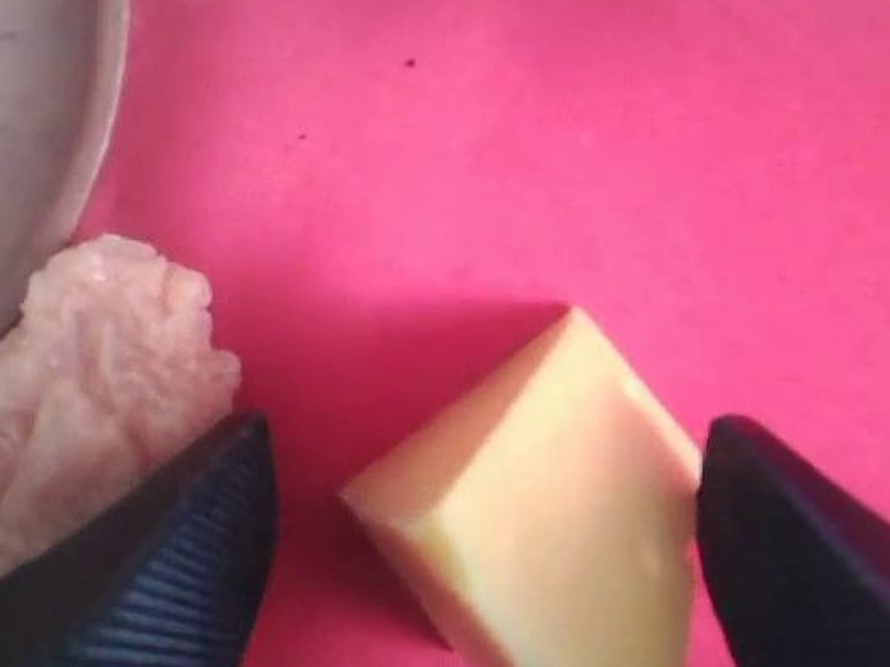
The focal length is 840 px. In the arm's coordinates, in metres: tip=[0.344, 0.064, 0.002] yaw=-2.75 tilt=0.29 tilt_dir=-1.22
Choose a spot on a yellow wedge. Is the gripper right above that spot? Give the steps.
Yellow wedge: pixel (538, 523)
Going straight down, the gripper lands at: (494, 478)
Gap right in the picture ≈ 0.004 m
Gap up in the picture ≈ 0.002 m
Picture right, in the arm's axes = (cos(yaw), sin(yaw)) = (cos(-2.75), sin(-2.75)) = (-0.924, -0.382)
Picture up, in the arm's axes = (-sin(yaw), cos(yaw)) = (0.382, -0.924)
Move = gap right × picture right + gap up × picture up = 0.004 × (-0.924, -0.382) + 0.002 × (0.382, -0.924) = (-0.003, -0.003) m
Target = tip + move = (0.344, 0.064) + (-0.003, -0.003) = (0.341, 0.061) m
Distance to move = √((-0.003)² + (-0.003)²) = 0.004 m
Lined up (within 0.02 m)? 0.004 < 0.02, so yes
